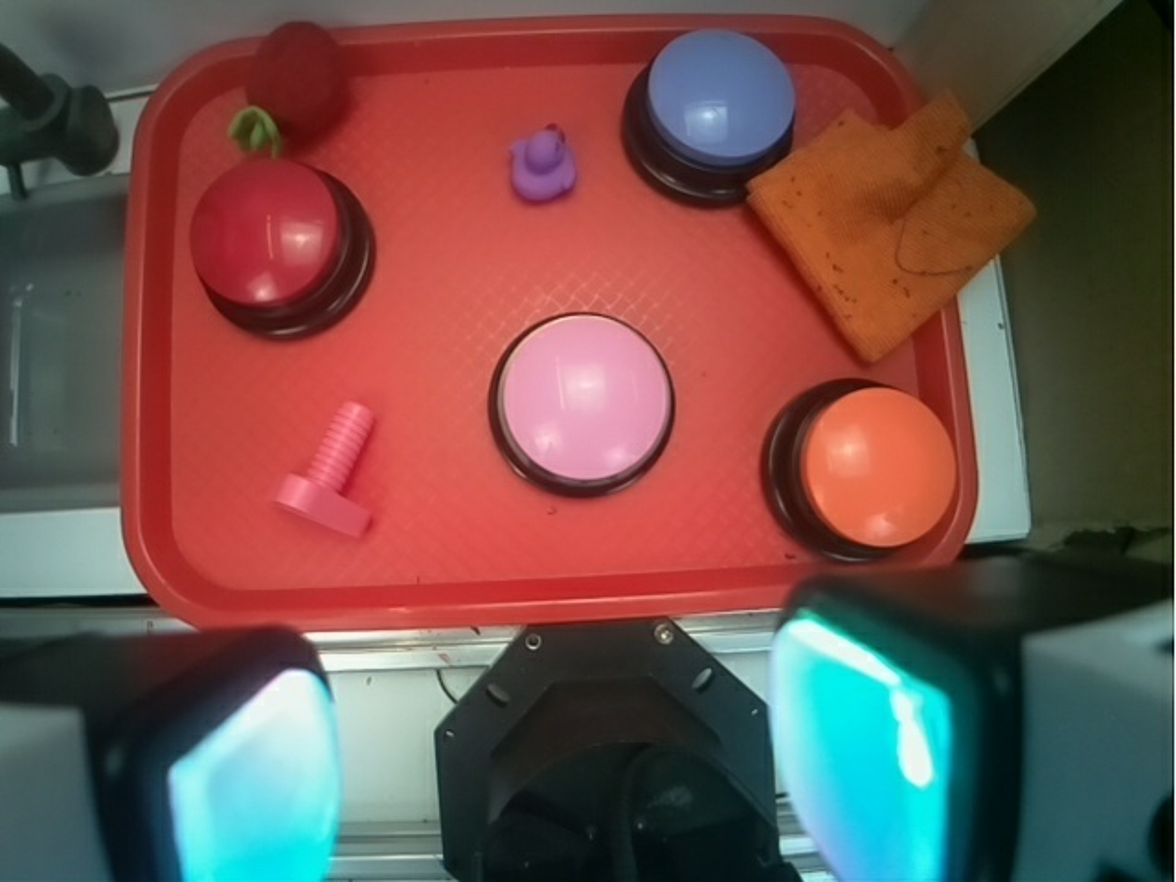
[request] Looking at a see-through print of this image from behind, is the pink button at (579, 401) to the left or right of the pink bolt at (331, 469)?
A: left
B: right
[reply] A
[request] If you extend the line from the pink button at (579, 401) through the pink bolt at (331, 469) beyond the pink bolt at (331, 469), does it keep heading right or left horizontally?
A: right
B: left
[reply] B
